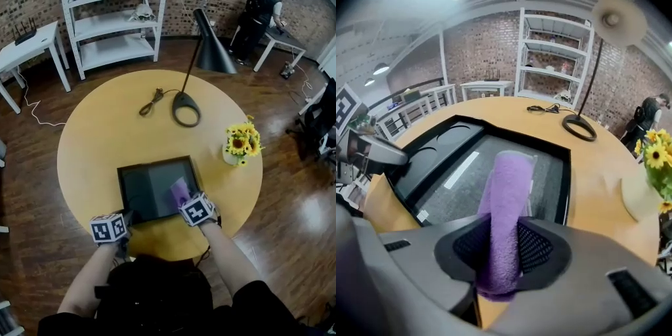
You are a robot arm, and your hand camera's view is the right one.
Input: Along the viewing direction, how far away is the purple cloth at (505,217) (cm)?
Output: 8.8 cm
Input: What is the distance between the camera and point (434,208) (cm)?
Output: 12.0 cm
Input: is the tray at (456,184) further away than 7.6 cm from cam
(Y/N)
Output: Y
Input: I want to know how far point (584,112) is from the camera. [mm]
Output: 1555 mm
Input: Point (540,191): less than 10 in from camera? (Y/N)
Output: Y
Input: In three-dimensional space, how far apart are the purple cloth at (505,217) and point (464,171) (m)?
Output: 0.112 m
